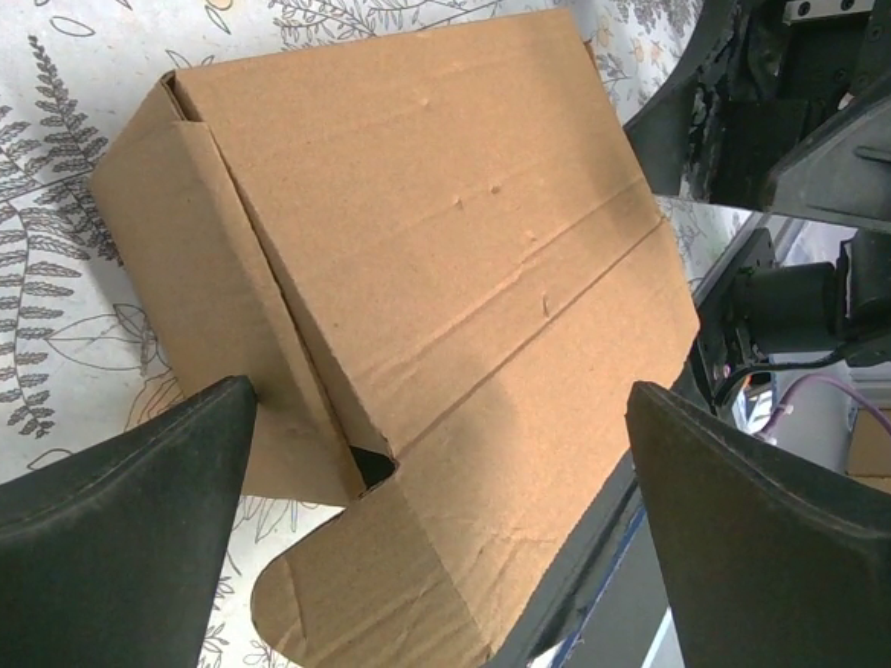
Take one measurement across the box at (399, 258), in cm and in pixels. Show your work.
True size: about 13.9 cm
Endpoints: (321, 49), (527, 599)
Size in the image = sqrt((527 - 321)^2 + (599 - 49)^2) = 587 px
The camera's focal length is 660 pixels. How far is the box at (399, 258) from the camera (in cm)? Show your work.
Depth = focal length * true size / size in the image = 660 * 13.9 / 587 = 15.6 cm
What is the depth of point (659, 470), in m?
0.13
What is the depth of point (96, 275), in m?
0.16
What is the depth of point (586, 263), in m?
0.21
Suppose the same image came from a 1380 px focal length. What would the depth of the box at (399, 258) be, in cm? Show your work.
Depth = focal length * true size / size in the image = 1380 * 13.9 / 587 = 32.7 cm
